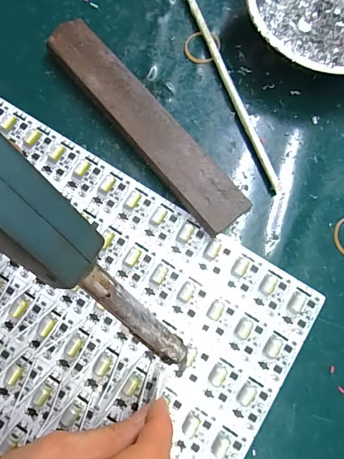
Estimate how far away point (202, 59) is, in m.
0.29
